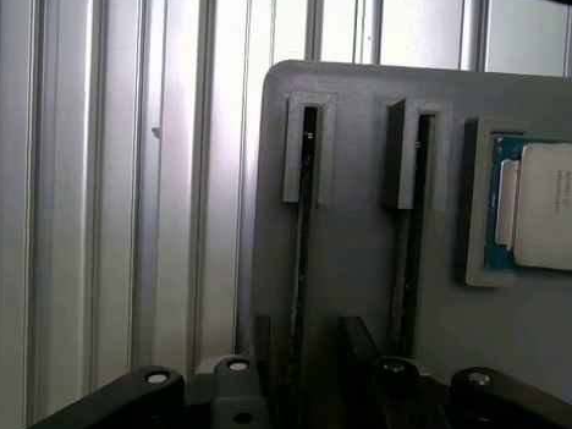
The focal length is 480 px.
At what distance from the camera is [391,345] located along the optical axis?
178 millimetres

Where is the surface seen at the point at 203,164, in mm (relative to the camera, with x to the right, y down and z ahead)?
(-31, -19, 182)

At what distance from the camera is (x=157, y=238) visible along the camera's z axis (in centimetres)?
18.5

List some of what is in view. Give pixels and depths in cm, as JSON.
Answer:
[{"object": "grey holder", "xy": [361, 104], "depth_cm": 17.2}, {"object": "square silver processor", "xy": [566, 204], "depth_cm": 16.4}]

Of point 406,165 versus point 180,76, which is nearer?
point 406,165

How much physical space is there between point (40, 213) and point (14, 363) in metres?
0.06

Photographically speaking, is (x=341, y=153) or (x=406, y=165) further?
(x=341, y=153)

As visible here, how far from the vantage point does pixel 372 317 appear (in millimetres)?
178

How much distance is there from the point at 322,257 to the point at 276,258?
0.02 m

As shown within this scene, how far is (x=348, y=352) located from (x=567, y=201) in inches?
3.65

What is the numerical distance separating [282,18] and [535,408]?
0.15 meters

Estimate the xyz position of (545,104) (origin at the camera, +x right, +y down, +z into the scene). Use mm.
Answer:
(94, -40, 175)

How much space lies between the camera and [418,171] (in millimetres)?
156

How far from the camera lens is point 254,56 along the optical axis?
0.586ft

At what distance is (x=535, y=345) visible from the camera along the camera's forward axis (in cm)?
18.2

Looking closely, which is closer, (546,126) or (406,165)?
(406,165)

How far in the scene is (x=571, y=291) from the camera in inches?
7.10

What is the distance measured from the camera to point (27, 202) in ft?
0.59
